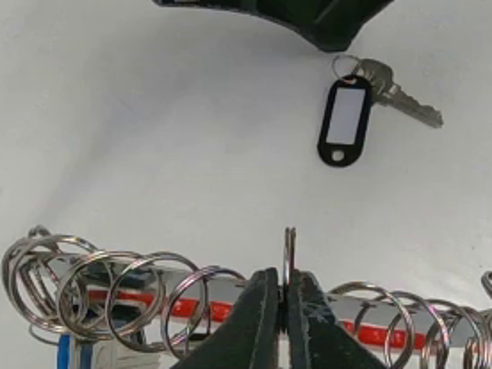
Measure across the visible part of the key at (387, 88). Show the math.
Actual span ≈ 4.9 cm
Opposite edges: (358, 62), (431, 127)
Span in pixels = √((431 − 358)² + (127 − 62)²) = 98 px
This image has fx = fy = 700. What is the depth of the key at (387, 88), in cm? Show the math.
Depth = focal length × actual span ÷ span in pixels = 700 × 4.9 ÷ 98 = 35.0 cm
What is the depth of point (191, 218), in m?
0.330
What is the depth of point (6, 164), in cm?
35.9
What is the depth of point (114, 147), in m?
0.352
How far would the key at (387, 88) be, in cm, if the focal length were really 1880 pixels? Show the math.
Depth = focal length × actual span ÷ span in pixels = 1880 × 4.9 ÷ 98 = 94.0 cm
